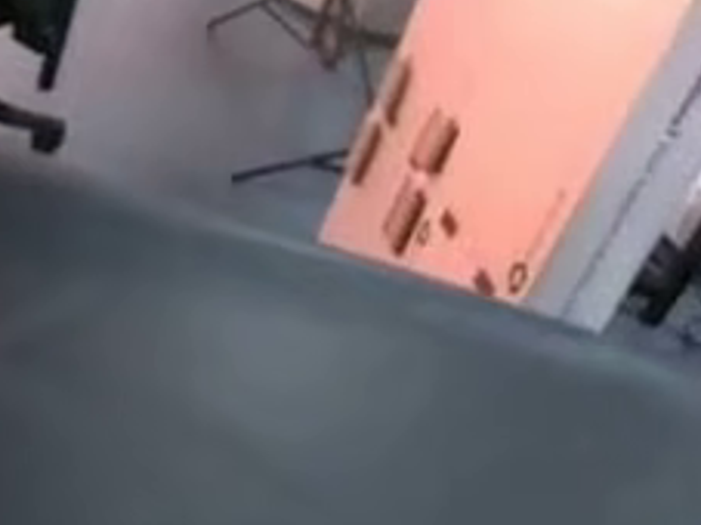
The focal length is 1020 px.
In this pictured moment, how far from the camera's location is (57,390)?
28.9 centimetres

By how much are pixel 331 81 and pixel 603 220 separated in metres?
2.07

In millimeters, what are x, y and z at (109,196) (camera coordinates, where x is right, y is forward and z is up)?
(-95, 393, 26)

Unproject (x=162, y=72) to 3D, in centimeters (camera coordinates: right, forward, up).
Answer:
(-50.2, 269.4, 49.6)

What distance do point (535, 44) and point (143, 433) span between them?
3.535ft

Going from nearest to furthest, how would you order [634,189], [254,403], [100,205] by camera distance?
[254,403]
[100,205]
[634,189]

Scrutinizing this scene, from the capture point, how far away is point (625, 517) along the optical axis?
1.157 feet

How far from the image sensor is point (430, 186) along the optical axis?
147.8 cm

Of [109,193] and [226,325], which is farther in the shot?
[109,193]

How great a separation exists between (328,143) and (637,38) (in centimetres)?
166.7

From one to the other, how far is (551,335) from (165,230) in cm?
16.8

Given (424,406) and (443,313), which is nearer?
(424,406)

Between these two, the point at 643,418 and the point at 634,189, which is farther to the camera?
the point at 634,189

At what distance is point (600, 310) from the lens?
120.8cm

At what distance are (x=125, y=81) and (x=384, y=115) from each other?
1071 mm

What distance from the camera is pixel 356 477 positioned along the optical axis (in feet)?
1.03

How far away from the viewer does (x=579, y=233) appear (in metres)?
1.15

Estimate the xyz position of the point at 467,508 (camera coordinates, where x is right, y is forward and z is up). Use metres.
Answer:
(0.036, 0.322, -0.077)

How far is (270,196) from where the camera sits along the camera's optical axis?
2.35 meters

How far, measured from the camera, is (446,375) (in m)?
0.38

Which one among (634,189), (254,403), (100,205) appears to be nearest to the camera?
(254,403)

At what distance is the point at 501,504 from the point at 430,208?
3.746 feet

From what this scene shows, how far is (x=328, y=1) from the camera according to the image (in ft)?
10.82
